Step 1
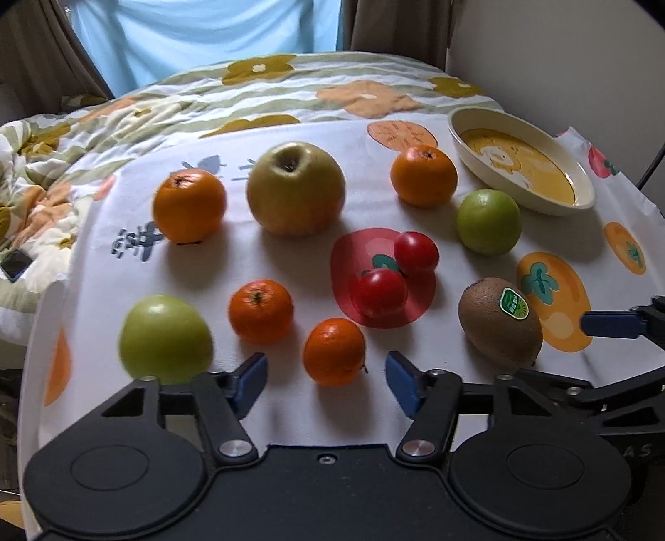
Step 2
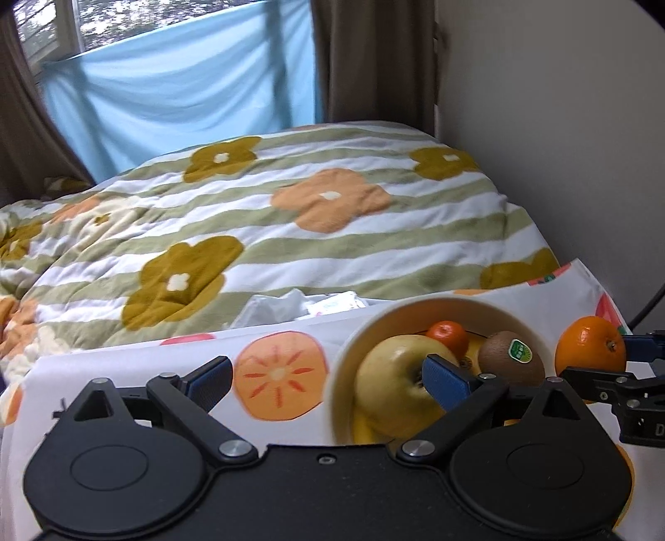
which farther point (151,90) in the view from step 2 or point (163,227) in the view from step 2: point (151,90) in the view from step 2
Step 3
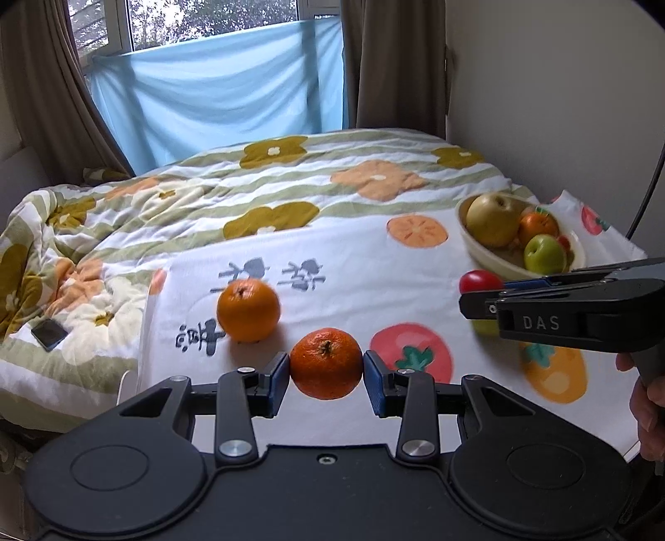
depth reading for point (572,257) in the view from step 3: 13.1 inches
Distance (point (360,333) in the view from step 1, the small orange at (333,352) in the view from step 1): 0.7 inches
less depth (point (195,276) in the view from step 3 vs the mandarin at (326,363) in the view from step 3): the mandarin at (326,363) in the view from step 3
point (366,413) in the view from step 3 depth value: 9.3 inches
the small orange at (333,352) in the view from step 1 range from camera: 6.1 inches
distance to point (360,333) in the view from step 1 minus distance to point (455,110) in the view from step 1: -5.8 inches
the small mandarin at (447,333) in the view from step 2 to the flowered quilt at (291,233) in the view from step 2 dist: 19.5 inches
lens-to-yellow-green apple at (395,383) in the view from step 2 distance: 7.0 inches
